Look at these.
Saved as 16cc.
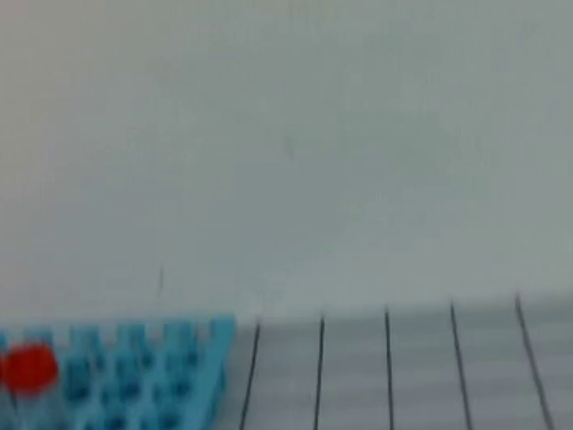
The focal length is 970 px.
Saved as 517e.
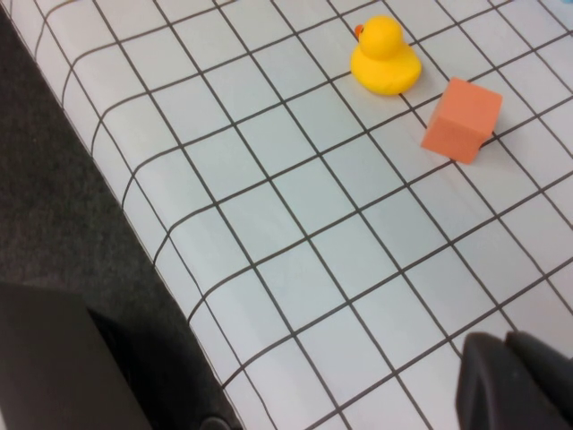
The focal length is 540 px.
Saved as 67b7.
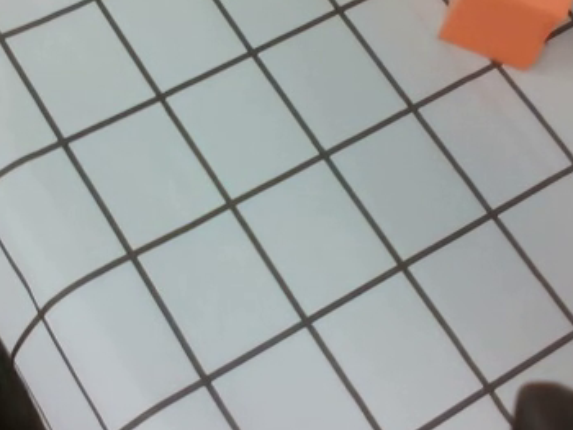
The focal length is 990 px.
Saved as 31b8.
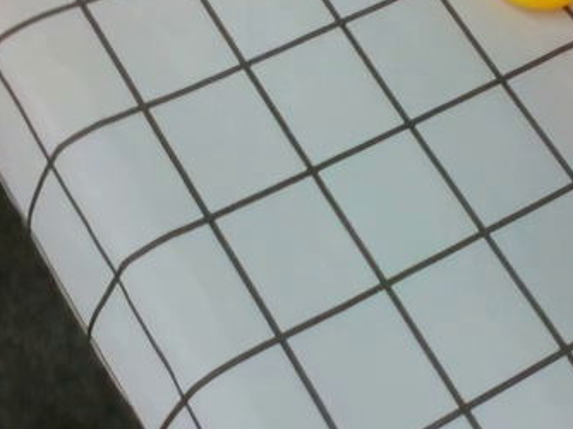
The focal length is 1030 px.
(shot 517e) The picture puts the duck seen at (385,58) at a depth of 38.0 cm.
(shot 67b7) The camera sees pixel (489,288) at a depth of 35.9 cm.
